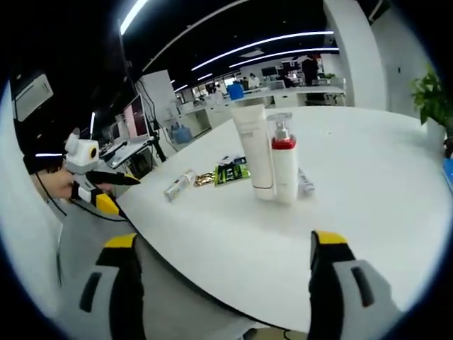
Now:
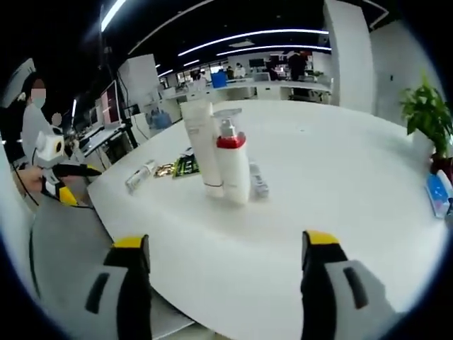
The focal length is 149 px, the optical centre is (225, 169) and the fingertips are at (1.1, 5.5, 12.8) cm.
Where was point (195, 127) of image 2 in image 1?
[248, 131]
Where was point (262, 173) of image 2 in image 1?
[305, 174]
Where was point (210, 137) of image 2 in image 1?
[264, 139]
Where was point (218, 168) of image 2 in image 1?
[271, 170]
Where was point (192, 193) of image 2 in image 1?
[238, 197]
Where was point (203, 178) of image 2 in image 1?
[252, 181]
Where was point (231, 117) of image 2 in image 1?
[284, 120]
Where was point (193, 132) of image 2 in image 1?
[247, 135]
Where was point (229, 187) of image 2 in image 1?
[281, 187]
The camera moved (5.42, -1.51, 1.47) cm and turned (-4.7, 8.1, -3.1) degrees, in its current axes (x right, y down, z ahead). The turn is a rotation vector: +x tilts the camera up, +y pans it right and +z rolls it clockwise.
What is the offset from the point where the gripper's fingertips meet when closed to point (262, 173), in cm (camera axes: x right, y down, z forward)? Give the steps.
Match in image 1: (305, 174)
Lens distortion: too large to triangulate
Depth ~ 32.9 cm
Right of the camera ~ 8.3 cm
Down from the camera ~ 1.0 cm
Offset = (right, down, depth) - fingertips = (8.3, 1.0, 32.9) - (1.1, 5.5, 12.8) = (7.2, -4.5, 20.1) cm
If I closed now, would that point be between the fingertips? no
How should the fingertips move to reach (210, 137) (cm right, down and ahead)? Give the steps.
Match in image 1: (264, 139)
Lens distortion: small
Without the rotation = (264, 139) rotated by (4.7, -8.1, 3.1) degrees = (245, 129)
Shift in x = 245 - 210 = 35 px
Pixels from centre = 245 - 225 = 20 px
Depth = (focal length * move right - pixels from centre * move ahead) / shift = (149 * 5.42 - 20 * 1.47) / 35 = (807.58 - 29.4) / 35 = 778.18 / 35 = 22.2 cm
Right of the camera = (x - centre x) * depth / focal length = (210 - 225) * 22.2 / 149 = -2.2 cm
Down from the camera = (y - centre y) * depth / focal length = (137 - 169) * 22.2 / 149 = -4.8 cm
Offset = (right, down, depth) - fingertips = (-2.2, -4.8, 22.2) - (1.1, 5.5, 12.8) = (-3.3, -10.3, 9.4) cm
If I closed now, would that point be between the fingertips? no
